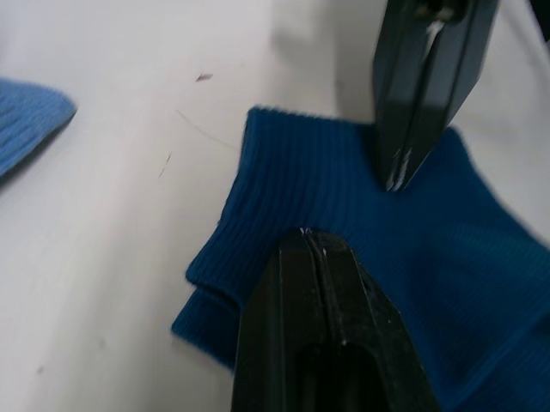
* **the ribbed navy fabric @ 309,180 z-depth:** 10.9 centimeters
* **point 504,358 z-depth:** 7.5 centimeters
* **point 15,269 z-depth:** 10.8 centimeters
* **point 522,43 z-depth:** 17.2 centimeters
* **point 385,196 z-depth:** 11.0 centimeters
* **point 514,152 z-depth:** 13.4 centimeters
